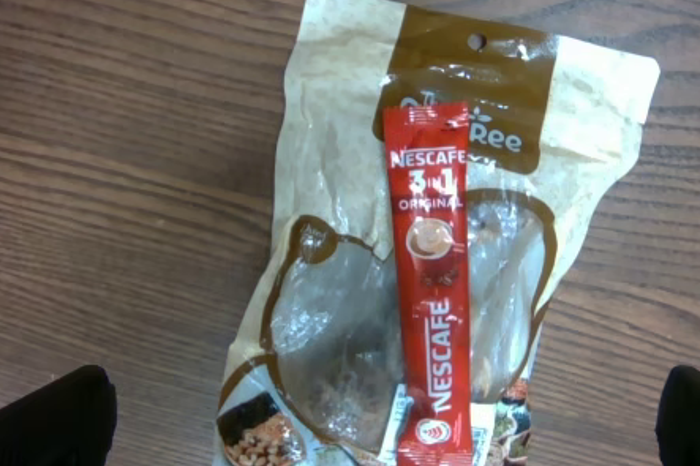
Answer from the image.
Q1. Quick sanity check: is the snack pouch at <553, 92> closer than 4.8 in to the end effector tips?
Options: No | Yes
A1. No

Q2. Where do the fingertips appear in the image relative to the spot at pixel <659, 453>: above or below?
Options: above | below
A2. above

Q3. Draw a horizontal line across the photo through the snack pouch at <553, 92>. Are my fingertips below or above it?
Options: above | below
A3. below

